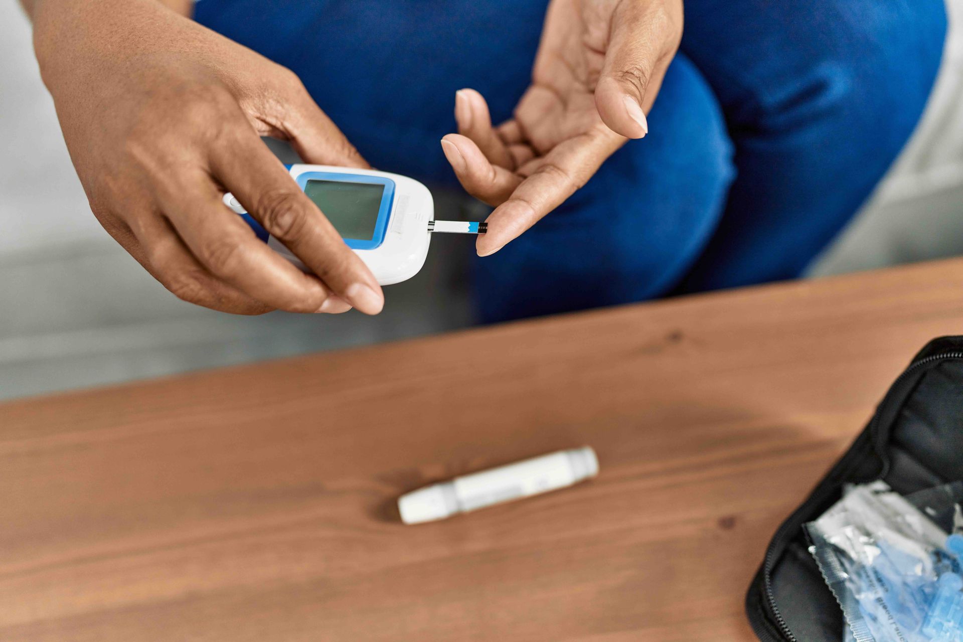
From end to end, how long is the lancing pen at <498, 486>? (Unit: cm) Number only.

9.7

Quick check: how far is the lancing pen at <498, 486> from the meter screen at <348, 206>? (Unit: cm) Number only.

14.7

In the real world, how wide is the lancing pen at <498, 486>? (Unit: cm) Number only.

1.6

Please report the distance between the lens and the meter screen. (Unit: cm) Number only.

31.4

